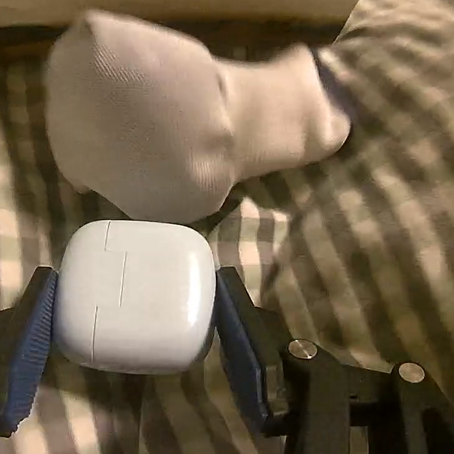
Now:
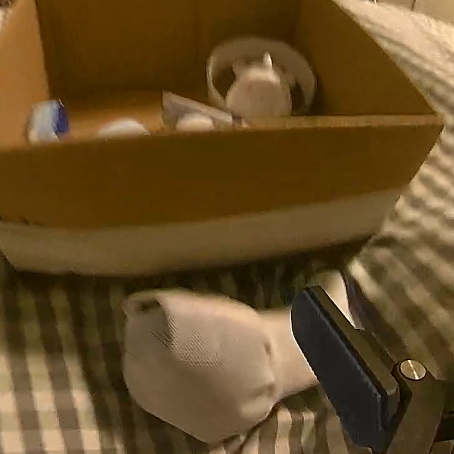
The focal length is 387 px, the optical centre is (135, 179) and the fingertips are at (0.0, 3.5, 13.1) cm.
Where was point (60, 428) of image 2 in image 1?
out of view
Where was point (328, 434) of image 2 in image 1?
[308, 237]
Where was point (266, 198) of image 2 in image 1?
out of view
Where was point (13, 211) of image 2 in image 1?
out of view
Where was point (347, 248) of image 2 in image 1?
[317, 34]
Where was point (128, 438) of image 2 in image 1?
[54, 229]
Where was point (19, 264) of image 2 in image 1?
out of view
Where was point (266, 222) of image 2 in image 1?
out of view
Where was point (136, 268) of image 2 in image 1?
[69, 13]
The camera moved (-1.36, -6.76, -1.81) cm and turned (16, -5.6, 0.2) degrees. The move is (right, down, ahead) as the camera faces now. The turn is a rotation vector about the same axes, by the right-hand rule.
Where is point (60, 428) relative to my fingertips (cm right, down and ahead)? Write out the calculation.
Match in image 1: out of view, so can't triangulate
Estimated depth ≈ 14.8 cm
Right of the camera ≈ -3.4 cm
Down from the camera ≈ 11.4 cm
Offset = (right, down, depth) - fingertips = (-3.4, 11.4, 14.8) - (0.0, 3.5, 13.1) = (-3.4, 7.9, 1.7) cm
Between the fingers? no
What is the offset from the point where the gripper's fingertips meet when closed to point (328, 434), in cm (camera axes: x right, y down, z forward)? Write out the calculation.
Match in image 1: (308, 237)
Lens distortion: too large to triangulate
Estimated depth ≈ 14.2 cm
Right of the camera ≈ 9.6 cm
Down from the camera ≈ 12.6 cm
Offset = (right, down, depth) - fingertips = (9.6, 12.6, 14.2) - (0.0, 3.5, 13.1) = (9.6, 9.1, 1.1) cm
Between the fingers? no
